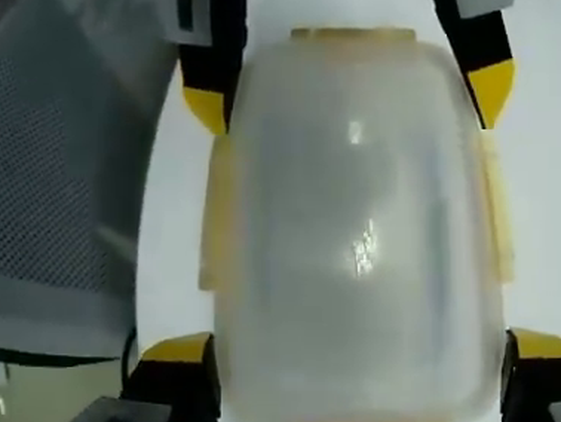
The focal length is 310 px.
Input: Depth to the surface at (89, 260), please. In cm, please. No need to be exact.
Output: 20 centimetres.
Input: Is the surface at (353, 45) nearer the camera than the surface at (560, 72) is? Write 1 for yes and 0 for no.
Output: 1
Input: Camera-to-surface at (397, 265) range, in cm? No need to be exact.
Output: 13 centimetres.
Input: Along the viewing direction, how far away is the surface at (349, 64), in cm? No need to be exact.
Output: 15 centimetres.
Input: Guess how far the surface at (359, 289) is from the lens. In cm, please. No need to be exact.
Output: 13 centimetres.
